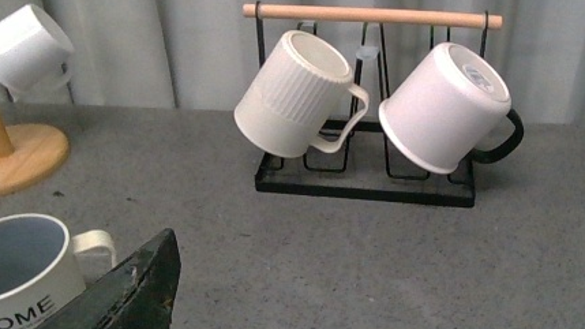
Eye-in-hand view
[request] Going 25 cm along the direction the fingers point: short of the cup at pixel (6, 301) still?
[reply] No.
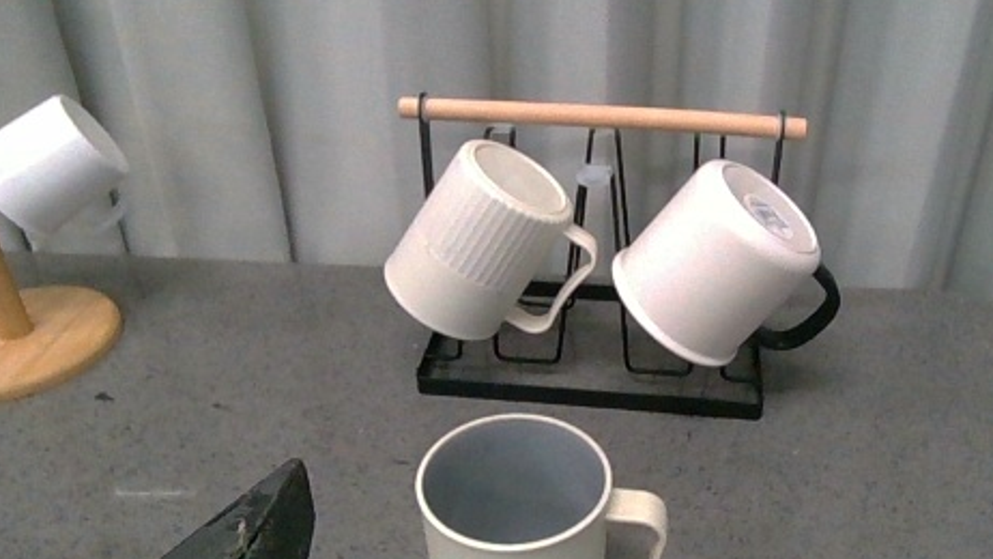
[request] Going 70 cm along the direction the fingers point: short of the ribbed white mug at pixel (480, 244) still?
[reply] No.
